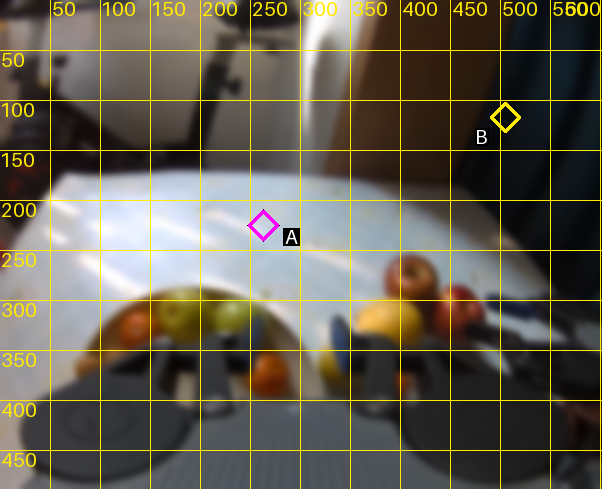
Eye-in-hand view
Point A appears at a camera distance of 358 mm.
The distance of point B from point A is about 585 mm.
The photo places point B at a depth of 443 mm.
